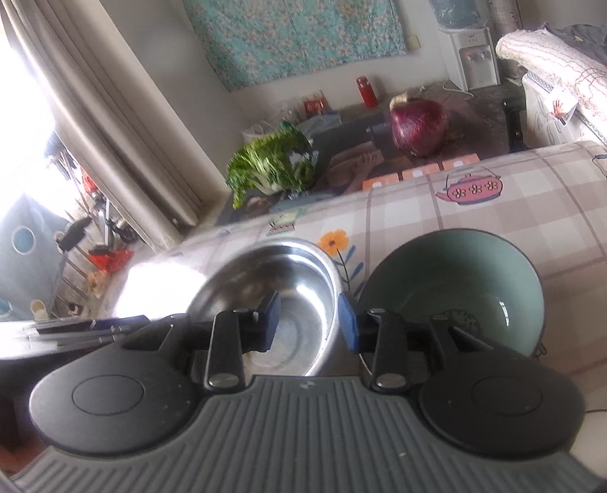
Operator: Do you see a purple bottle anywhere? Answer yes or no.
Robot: no
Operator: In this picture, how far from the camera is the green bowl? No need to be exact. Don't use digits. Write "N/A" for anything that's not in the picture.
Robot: eighteen centimetres
